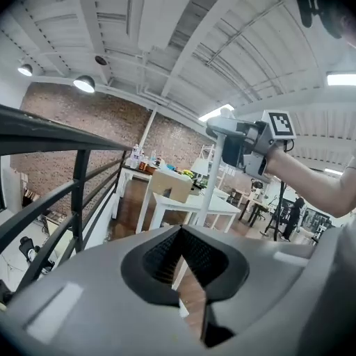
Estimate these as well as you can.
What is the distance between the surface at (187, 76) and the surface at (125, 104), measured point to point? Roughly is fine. The vector from the surface at (187, 76) to the surface at (125, 104) has a length of 2.1 m.
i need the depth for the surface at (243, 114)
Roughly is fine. Measured from the camera, the surface at (243, 114) is 2.1 m away.
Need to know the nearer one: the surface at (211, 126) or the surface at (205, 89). In the comparison between the surface at (211, 126) and the surface at (205, 89), the closer to the camera is the surface at (211, 126).
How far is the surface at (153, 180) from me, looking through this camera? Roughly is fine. The camera depth at the surface at (153, 180) is 0.6 m.
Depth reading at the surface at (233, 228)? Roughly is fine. The surface at (233, 228) lies at roughly 2.2 m from the camera.
